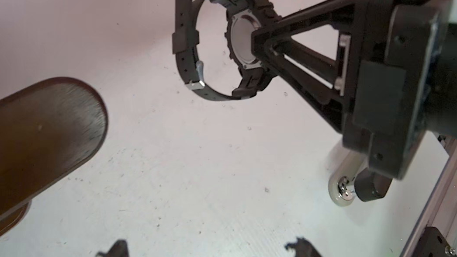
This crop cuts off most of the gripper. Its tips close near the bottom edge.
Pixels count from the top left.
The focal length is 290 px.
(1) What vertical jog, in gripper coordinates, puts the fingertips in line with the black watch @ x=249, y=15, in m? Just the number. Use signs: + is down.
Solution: -0.039
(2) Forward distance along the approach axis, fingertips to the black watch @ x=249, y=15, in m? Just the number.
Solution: 0.142
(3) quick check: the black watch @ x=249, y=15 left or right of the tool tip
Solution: right
